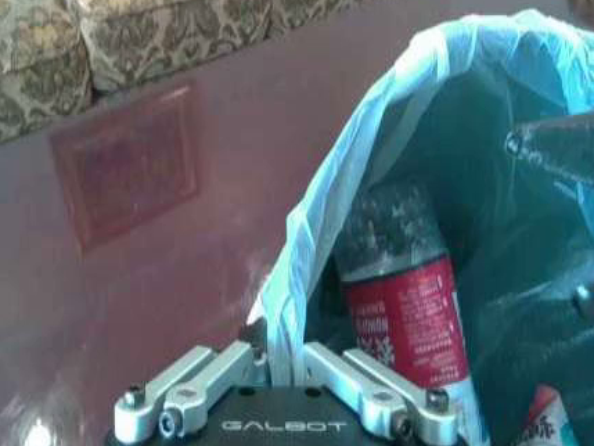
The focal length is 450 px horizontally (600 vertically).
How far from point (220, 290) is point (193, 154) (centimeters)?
about 22.0 centimeters
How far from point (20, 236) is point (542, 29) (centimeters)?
about 62.9 centimeters
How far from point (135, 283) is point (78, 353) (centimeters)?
about 9.5 centimeters
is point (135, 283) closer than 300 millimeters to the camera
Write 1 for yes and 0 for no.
0
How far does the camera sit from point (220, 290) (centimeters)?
about 57.2 centimeters
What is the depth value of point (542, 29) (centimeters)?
about 24.0 centimeters
